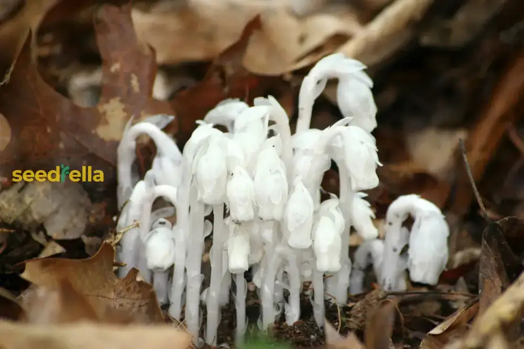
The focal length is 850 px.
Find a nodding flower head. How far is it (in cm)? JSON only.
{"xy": [298, 216], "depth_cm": 35.8}
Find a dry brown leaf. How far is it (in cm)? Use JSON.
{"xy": [98, 284], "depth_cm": 36.2}
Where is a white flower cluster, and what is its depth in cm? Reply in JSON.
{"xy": [395, 242], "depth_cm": 42.4}
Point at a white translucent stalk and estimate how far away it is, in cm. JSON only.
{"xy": [181, 238], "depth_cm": 38.5}
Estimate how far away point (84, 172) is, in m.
0.473
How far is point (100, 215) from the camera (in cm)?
46.0
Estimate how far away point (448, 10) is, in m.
0.567
